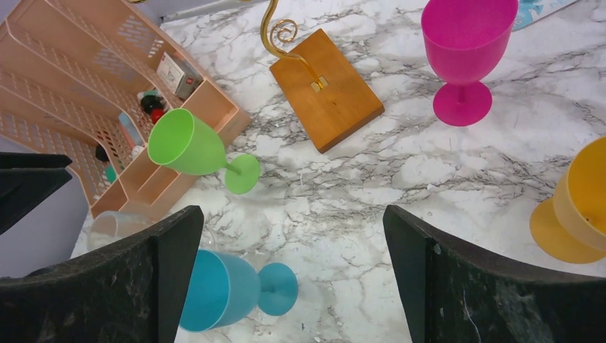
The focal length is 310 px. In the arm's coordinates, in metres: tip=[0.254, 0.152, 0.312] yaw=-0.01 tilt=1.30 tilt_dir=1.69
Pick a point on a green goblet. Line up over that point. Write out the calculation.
Green goblet: pixel (186, 148)
Spot straight below the gripper: (397, 269)
Gap right in the image ≈ -0.216 m
Gap up in the image ≈ 0.143 m
Image right, in the arm's axes = (cos(yaw), sin(yaw)) = (cos(-0.01), sin(-0.01)) = (1.000, -0.010)
Image up, in the arm's axes = (-sin(yaw), cos(yaw)) = (0.010, 1.000)
Move = gap right * image right + gap up * image up = -0.216 * (1.000, -0.010) + 0.143 * (0.010, 1.000) = (-0.215, 0.145) m
Target = tip + move = (0.254, 0.152) + (-0.215, 0.145) = (0.039, 0.297) m
Distance to move = sqrt((-0.215)^2 + 0.145^2) = 0.259 m
Already lined up (within 0.02 m)? 0.259 >= 0.02, so no
